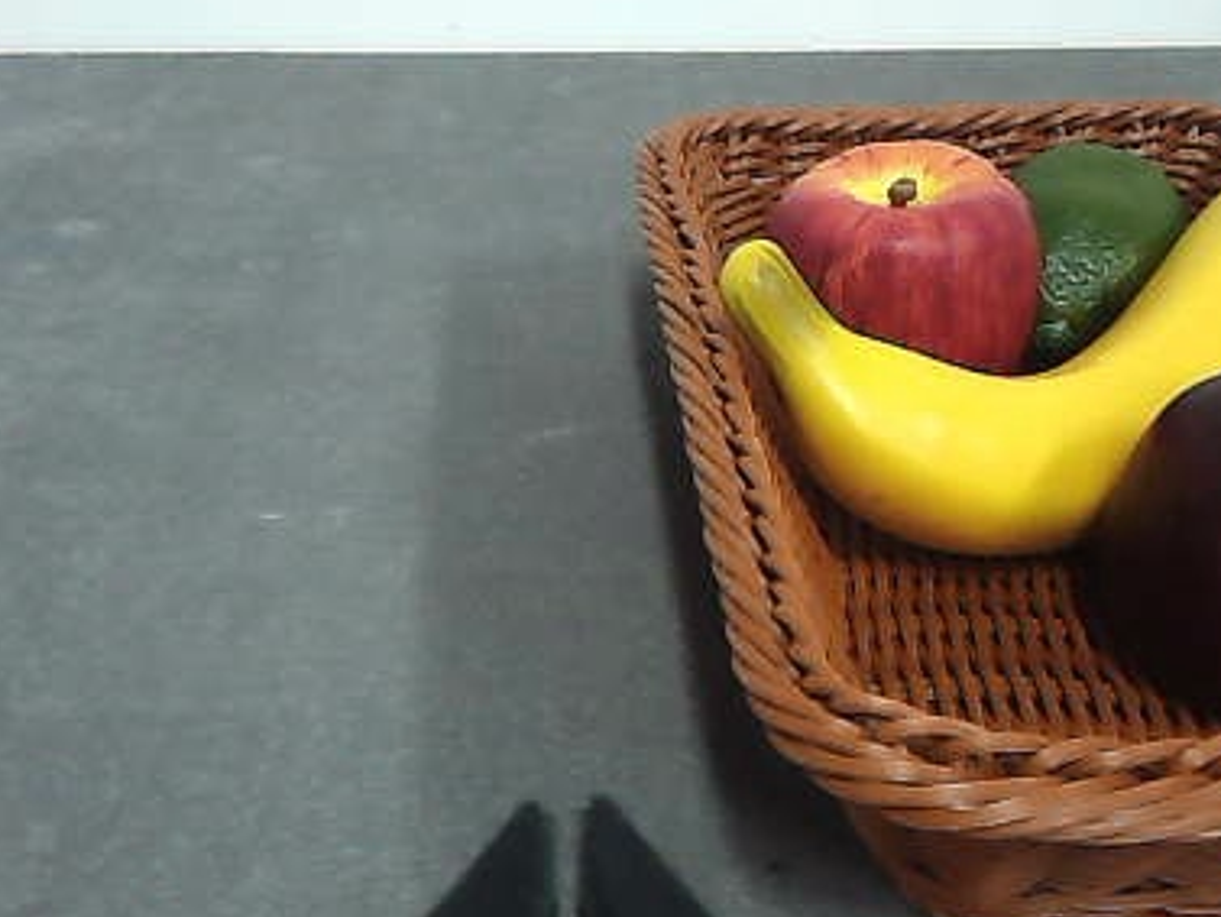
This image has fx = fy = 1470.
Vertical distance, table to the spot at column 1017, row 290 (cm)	5.7
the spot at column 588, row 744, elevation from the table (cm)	0.0
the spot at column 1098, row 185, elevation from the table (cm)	6.2
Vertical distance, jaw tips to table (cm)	11.4
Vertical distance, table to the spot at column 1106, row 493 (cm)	3.7
